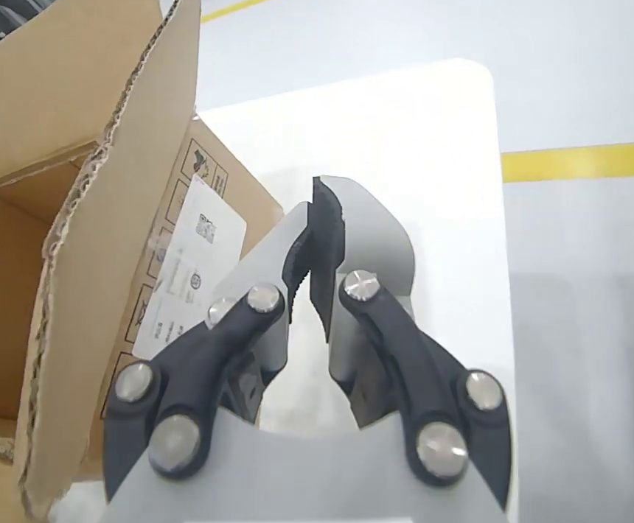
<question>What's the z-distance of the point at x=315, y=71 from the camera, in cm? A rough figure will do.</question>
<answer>Approximately 149 cm.</answer>
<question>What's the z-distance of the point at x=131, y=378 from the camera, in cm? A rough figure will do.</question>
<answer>Approximately 7 cm.</answer>
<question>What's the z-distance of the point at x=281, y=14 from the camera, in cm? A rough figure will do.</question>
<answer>Approximately 182 cm.</answer>
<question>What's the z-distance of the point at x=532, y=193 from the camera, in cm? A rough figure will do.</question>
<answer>Approximately 90 cm.</answer>
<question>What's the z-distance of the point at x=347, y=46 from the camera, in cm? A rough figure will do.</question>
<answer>Approximately 147 cm.</answer>
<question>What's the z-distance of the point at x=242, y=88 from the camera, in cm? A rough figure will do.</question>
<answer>Approximately 165 cm.</answer>
